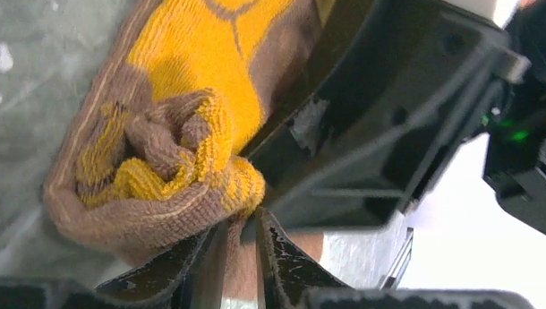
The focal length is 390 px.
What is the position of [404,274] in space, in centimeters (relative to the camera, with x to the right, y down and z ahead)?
(26.6, 24.4, 78.6)

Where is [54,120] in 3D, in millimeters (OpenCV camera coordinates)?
(-66, -10, 113)

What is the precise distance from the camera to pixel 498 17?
0.524 feet

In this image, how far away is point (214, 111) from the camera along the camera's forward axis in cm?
12.4

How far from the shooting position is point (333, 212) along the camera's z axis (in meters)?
0.182

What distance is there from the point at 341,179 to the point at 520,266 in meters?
0.734

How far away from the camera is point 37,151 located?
0.359 feet

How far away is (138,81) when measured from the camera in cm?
12.9

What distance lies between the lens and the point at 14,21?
10.1 cm

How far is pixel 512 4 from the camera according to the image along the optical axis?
0.165m

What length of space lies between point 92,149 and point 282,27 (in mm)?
112

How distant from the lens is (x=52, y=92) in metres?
0.112

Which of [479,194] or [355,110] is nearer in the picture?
[355,110]

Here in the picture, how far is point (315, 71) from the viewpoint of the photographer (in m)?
0.181

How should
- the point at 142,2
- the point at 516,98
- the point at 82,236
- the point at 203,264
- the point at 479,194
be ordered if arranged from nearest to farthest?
the point at 203,264, the point at 82,236, the point at 142,2, the point at 516,98, the point at 479,194

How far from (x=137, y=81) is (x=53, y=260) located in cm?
6.4

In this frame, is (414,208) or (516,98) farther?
(516,98)

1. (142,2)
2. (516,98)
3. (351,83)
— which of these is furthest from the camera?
(516,98)

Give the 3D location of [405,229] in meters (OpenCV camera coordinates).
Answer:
(0.249, 0.143, 0.736)

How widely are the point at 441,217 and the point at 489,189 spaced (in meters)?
0.104

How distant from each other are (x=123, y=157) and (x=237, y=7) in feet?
0.261

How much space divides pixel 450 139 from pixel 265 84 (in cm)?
8.8

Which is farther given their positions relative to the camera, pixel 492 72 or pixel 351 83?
pixel 351 83
